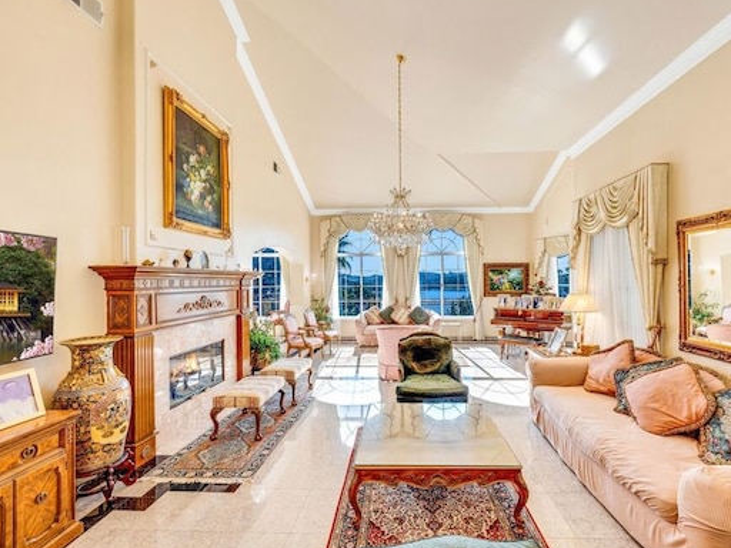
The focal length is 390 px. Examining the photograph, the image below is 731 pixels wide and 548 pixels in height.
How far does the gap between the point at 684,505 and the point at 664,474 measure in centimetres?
33

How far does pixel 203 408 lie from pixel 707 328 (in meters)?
5.04

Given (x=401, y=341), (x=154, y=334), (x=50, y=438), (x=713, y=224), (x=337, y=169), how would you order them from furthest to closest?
(x=337, y=169) → (x=401, y=341) → (x=154, y=334) → (x=713, y=224) → (x=50, y=438)

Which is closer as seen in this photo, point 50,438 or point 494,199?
point 50,438

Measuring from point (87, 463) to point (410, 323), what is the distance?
7.10m

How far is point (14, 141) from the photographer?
8.78 feet

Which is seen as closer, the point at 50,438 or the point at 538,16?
the point at 50,438

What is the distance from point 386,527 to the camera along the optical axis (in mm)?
2522

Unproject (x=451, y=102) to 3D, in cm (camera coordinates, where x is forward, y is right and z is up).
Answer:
(533, 122, 239)

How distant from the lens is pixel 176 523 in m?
2.66

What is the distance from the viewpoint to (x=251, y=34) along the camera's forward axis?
5.72 metres

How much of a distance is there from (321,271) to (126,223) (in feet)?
22.5

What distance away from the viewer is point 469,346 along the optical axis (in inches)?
364

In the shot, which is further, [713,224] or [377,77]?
[377,77]

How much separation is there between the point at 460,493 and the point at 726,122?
3511 mm

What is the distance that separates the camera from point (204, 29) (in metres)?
4.81

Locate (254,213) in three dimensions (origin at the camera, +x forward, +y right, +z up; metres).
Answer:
(6.43, -1.77, 0.99)

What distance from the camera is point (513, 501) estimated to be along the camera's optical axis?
2.75 metres

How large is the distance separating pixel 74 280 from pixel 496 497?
359 cm

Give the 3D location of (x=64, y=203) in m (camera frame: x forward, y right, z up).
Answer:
(3.06, -2.24, 0.53)

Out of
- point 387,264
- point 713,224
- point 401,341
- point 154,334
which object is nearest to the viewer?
point 713,224

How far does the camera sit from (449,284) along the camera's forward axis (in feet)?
33.9

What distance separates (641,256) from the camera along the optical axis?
3.77 metres
